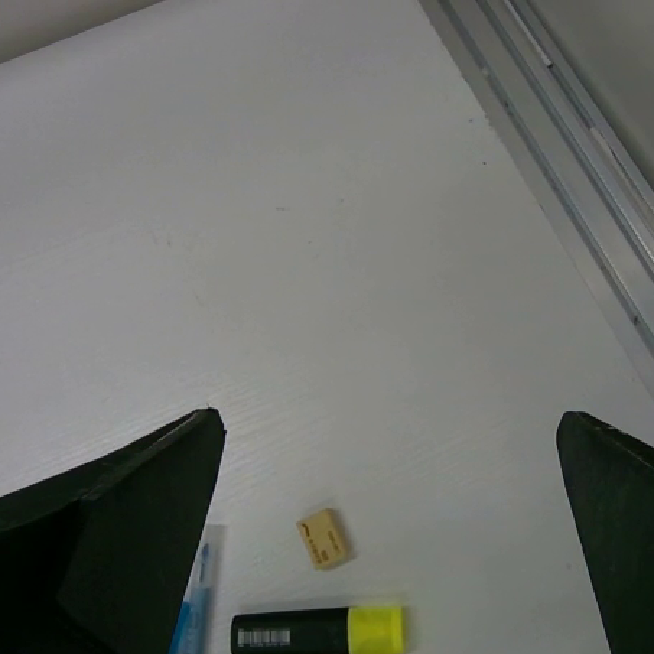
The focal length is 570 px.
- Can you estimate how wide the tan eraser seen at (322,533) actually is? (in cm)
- 2.3 cm.
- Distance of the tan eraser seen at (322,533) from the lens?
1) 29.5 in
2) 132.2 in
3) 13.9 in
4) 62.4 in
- 3
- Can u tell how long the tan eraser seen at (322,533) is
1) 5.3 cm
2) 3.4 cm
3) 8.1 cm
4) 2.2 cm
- 2
